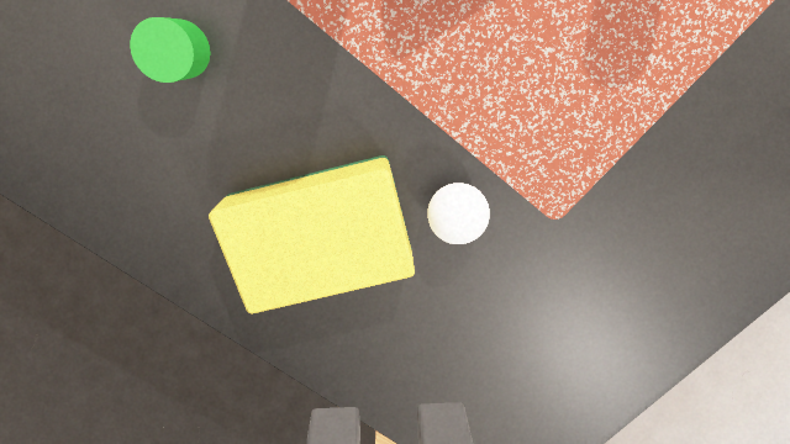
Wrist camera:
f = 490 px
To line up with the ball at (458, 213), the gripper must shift right.
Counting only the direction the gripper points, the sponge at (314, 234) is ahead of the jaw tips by 20 centimetres.
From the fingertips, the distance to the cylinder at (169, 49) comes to 25 centimetres.
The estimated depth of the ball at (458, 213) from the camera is 30 centimetres.
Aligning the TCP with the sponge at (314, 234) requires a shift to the left.
